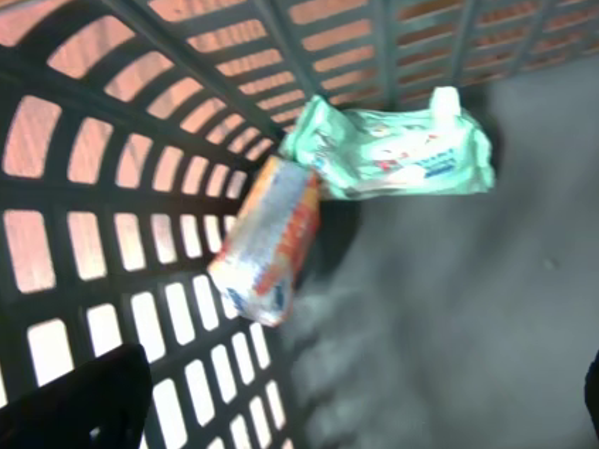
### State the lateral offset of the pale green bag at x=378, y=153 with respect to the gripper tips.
Right: 8 millimeters

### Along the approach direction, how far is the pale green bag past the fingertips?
168 millimeters

